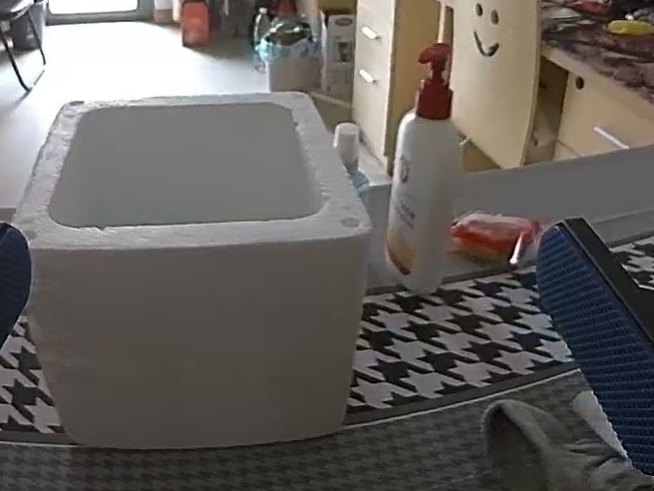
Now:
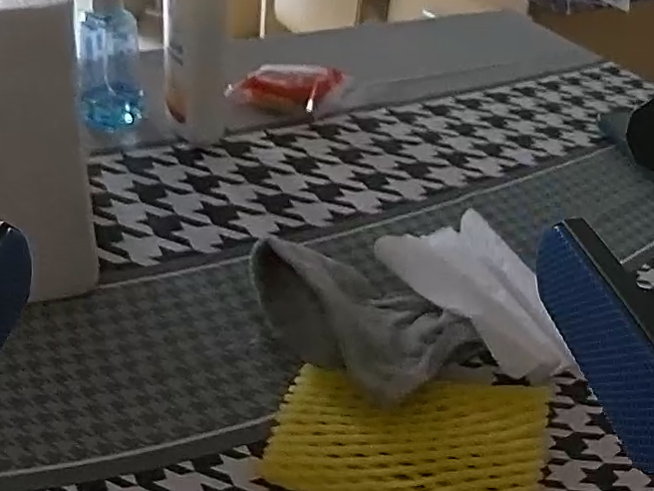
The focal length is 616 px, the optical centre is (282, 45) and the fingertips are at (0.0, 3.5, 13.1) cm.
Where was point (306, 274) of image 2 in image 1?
[529, 433]
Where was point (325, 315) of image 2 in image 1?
[539, 465]
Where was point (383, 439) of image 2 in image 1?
out of view
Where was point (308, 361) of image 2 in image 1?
out of view
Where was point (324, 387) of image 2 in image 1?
out of view
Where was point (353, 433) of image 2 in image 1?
out of view
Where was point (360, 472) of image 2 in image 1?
out of view
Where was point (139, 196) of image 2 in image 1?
[369, 342]
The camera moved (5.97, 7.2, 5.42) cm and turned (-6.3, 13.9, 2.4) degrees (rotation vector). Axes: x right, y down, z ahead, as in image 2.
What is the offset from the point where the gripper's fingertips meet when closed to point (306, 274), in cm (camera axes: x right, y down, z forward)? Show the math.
In image 1: (529, 433)
Lens distortion: too large to triangulate
Estimated depth ≈ 25.1 cm
Right of the camera ≈ 1.0 cm
Down from the camera ≈ 9.8 cm
From the fingertips = (right, down, depth) - fingertips = (1.0, 9.8, 25.1) - (0.0, 3.5, 13.1) = (1.0, 6.3, 12.0) cm
If I closed now, would that point be between the fingertips? no
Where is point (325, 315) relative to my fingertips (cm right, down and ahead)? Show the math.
In image 1: (539, 465)
Lens distortion: too large to triangulate
Estimated depth ≈ 25.0 cm
Right of the camera ≈ 1.9 cm
Down from the camera ≈ 11.8 cm
From the fingertips = (right, down, depth) - fingertips = (1.9, 11.8, 25.0) - (0.0, 3.5, 13.1) = (1.9, 8.3, 11.9) cm
If I closed now, would that point be between the fingertips? no
